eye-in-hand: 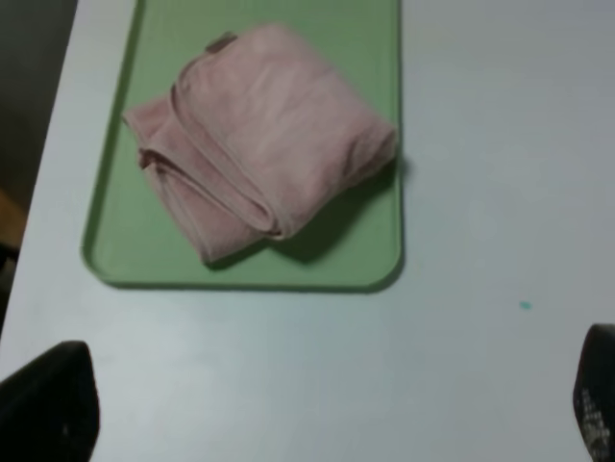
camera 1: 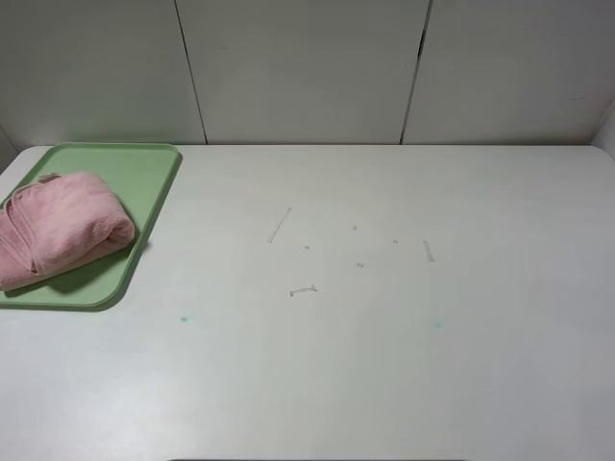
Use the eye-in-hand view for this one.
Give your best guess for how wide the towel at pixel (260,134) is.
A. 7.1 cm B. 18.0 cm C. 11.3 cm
B
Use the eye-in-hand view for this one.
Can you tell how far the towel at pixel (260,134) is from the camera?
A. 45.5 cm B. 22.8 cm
A
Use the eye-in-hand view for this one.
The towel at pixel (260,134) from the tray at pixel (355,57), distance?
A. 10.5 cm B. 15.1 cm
B
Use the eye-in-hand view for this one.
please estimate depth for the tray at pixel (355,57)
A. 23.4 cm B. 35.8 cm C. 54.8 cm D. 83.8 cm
C
